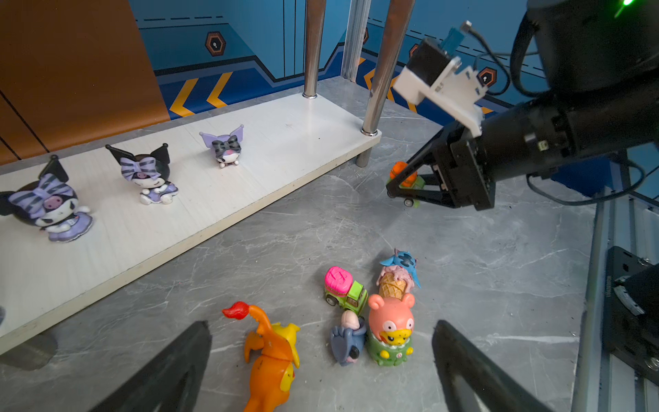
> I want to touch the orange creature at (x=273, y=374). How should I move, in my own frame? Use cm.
Left: 3.8cm / down: 11.4cm / forward: 4.9cm
